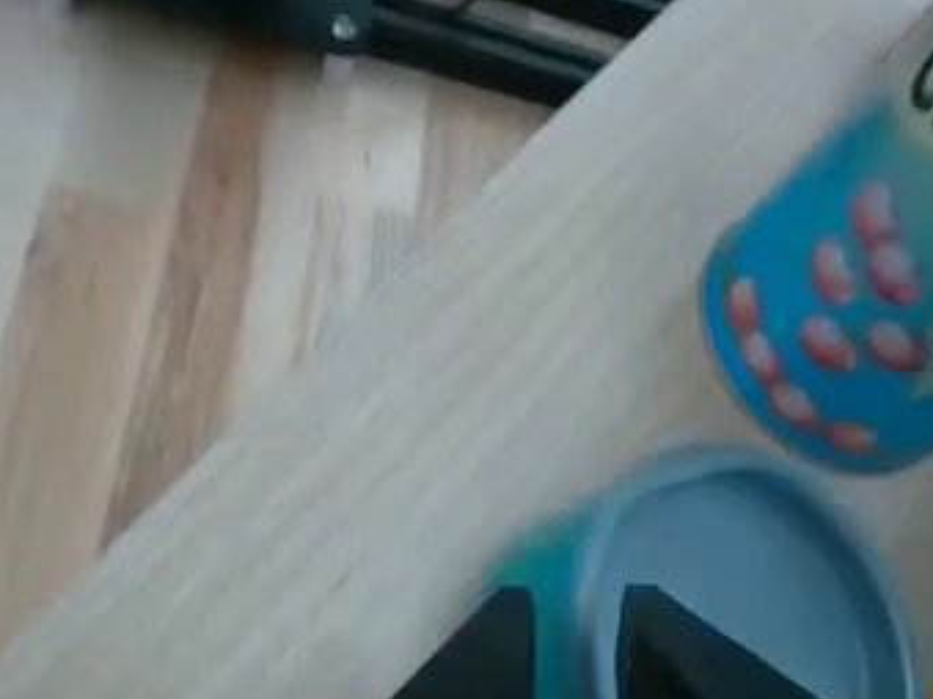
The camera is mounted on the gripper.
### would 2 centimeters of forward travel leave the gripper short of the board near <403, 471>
yes

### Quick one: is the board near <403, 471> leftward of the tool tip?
yes

